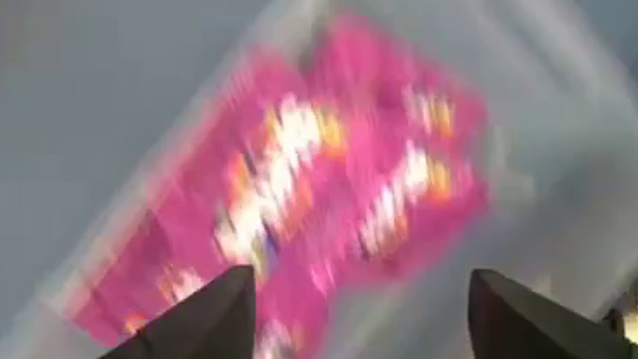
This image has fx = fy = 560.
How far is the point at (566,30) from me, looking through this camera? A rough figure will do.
About 249 millimeters from the camera.

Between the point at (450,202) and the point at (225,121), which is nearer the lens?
The point at (225,121) is closer.

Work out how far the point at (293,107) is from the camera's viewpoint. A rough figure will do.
Its depth is about 200 millimeters.

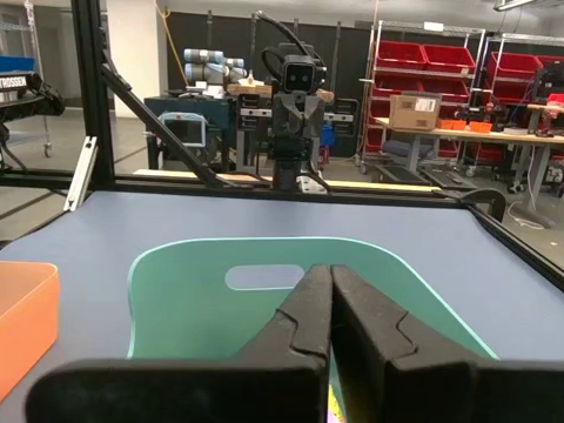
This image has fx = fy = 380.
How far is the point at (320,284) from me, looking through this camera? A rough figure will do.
About 89 millimeters from the camera.

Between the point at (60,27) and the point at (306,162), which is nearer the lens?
The point at (306,162) is closer.

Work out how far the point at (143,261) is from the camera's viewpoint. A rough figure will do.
Its depth is about 253 millimeters.

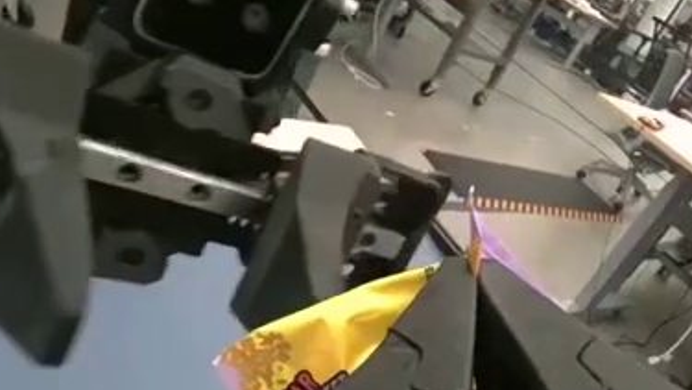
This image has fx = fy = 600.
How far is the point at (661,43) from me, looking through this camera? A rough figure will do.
About 4667 millimeters from the camera.

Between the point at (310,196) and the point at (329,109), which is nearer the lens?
The point at (310,196) is closer.

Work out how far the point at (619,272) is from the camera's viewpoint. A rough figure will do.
Its depth is about 2361 millimeters.

